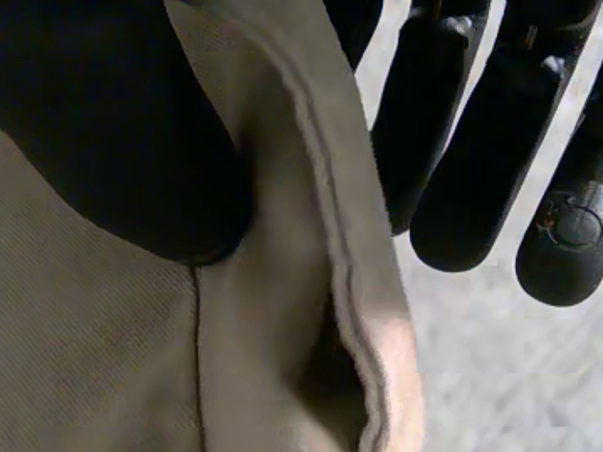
**Question:** Does the spot at pixel (597, 346) lie beyond 0.4 m of the camera? Return a boolean.
**Answer:** true

**Question:** How far off is the spot at pixel (558, 451) from whoever took this picture in metres? Answer in a sentence.
**Answer:** The camera depth at the spot at pixel (558, 451) is 0.506 m.

**Question:** Please tell me the depth of the spot at pixel (558, 353) as seen from the camera. (in metres) Answer in a sentence.
**Answer:** The camera depth at the spot at pixel (558, 353) is 0.544 m.

**Question:** How far into the scene is the spot at pixel (435, 383), counting from the camera in metres? Answer in a sentence.
**Answer:** Relative to the camera, the spot at pixel (435, 383) sits at a depth of 0.528 m.

